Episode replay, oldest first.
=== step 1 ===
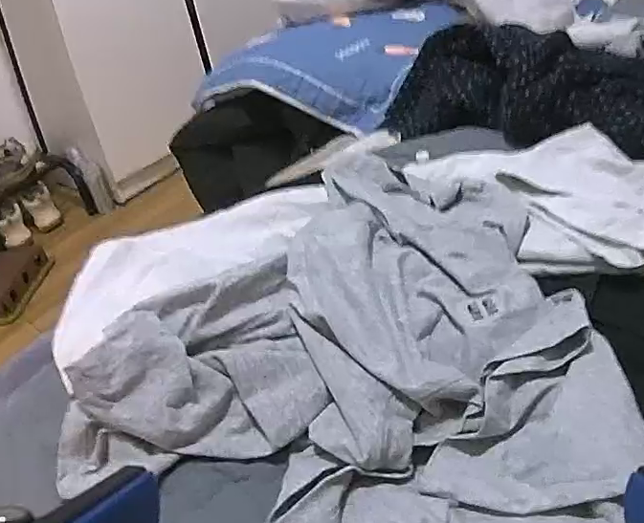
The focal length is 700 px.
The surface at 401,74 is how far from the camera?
The camera is separated from the surface at 401,74 by 95.0 cm.

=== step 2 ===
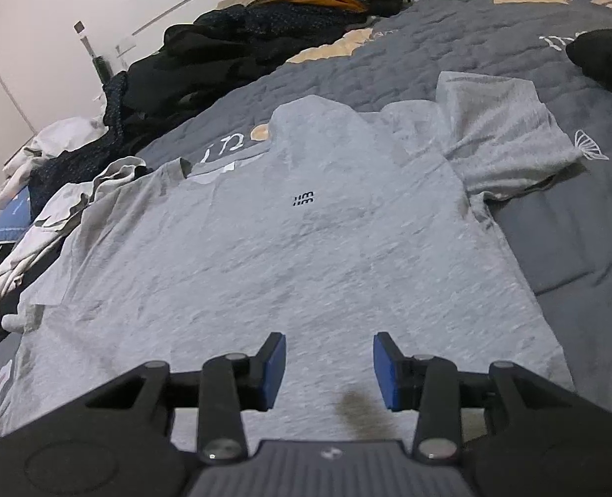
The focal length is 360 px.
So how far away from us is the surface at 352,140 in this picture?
The range from the camera to the surface at 352,140 is 35.6 cm.

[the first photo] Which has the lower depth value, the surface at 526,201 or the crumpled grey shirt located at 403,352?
Comparing the surface at 526,201 with the crumpled grey shirt located at 403,352, the nearer to the camera is the crumpled grey shirt located at 403,352.

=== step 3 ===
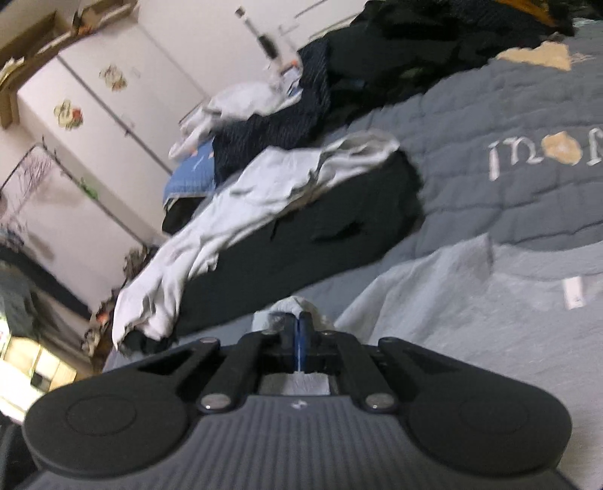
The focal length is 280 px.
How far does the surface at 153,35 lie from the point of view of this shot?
Along the camera's viewing axis, the surface at 153,35 is 157.2 cm out.

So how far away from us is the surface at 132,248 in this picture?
In camera coordinates, the surface at 132,248 has a depth of 195.1 cm.

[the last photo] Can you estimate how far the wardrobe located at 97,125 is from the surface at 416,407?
Going straight from the surface at 416,407 to the wardrobe located at 97,125 covers 213.3 cm.

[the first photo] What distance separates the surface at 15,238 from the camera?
The distance between the lens and the surface at 15,238 is 200.2 cm.

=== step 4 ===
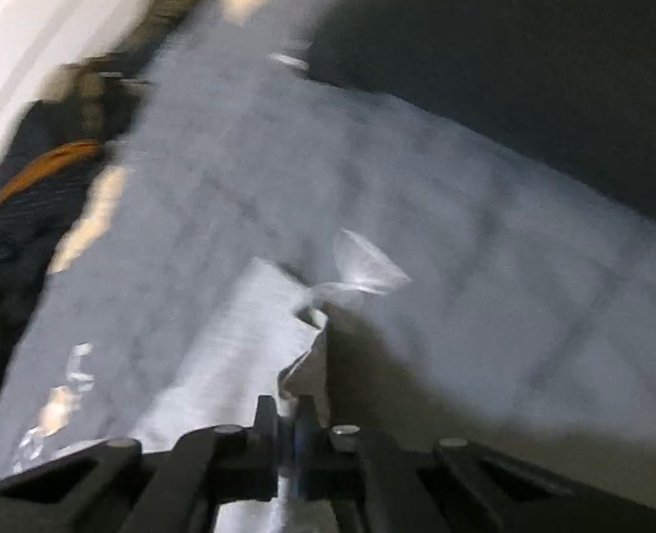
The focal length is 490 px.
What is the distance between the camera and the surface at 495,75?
The estimated depth of the surface at 495,75 from the camera is 18.1 cm.

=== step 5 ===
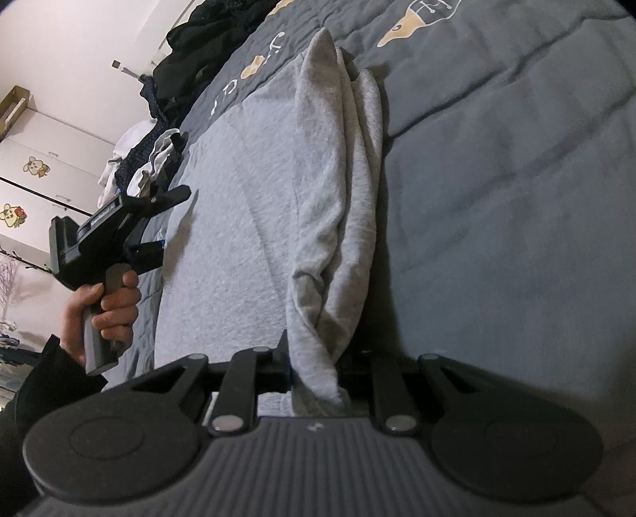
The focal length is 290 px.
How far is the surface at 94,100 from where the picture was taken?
In this image, the depth of the surface at 94,100 is roughly 159.1 cm.

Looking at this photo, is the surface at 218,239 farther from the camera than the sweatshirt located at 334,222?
yes

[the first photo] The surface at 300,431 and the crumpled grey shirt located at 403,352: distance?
A straight line from the surface at 300,431 to the crumpled grey shirt located at 403,352 would be 8.5 cm long.

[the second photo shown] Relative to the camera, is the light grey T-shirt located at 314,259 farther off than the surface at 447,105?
no

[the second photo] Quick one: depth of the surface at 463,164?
The depth of the surface at 463,164 is 27.3 cm.

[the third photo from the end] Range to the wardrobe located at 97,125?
The estimated depth of the wardrobe located at 97,125 from the camera is 139.6 cm.

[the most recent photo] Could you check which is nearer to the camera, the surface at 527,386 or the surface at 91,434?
Of the surface at 527,386 and the surface at 91,434, the camera is closer to the surface at 91,434.

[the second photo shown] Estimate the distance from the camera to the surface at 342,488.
The surface at 342,488 appears at a camera distance of 4.6 cm.

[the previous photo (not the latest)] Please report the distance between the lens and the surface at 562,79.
The estimated depth of the surface at 562,79 from the camera is 15.0 cm.

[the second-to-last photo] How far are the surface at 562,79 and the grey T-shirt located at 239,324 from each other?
A straight line from the surface at 562,79 to the grey T-shirt located at 239,324 would be 20.7 cm long.

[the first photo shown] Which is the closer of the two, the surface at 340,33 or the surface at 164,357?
Comparing the surface at 340,33 with the surface at 164,357, the nearer to the camera is the surface at 164,357.

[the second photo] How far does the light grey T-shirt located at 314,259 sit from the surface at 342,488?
distance from the surface at 342,488 to the light grey T-shirt located at 314,259 is roughly 23.9 cm

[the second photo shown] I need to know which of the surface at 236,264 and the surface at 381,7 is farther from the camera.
Of the two, the surface at 236,264 and the surface at 381,7, the farther is the surface at 381,7.

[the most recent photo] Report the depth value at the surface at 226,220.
The photo places the surface at 226,220 at a depth of 21.3 cm.

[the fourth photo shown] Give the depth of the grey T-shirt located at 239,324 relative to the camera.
The grey T-shirt located at 239,324 appears at a camera distance of 27.4 cm.

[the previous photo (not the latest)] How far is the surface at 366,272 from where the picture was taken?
The surface at 366,272 appears at a camera distance of 23.8 cm.

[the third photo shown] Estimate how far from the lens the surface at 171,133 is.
Relative to the camera, the surface at 171,133 sits at a depth of 184.3 cm.

